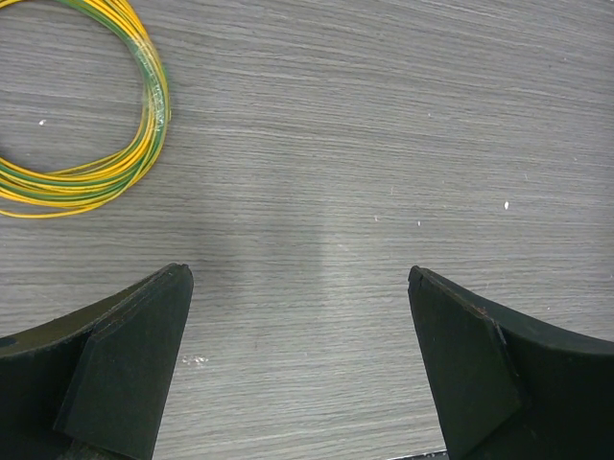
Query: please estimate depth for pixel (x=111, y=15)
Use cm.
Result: Approx. 19.4 cm.
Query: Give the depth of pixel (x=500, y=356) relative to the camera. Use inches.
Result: Approx. 3.2 in.
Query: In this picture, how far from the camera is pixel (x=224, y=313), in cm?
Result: Approx. 22.9 cm.
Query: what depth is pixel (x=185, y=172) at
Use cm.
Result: Approx. 22.0 cm.
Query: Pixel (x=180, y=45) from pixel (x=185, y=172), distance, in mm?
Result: Approx. 73 mm.
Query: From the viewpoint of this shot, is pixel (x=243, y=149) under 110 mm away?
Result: No.
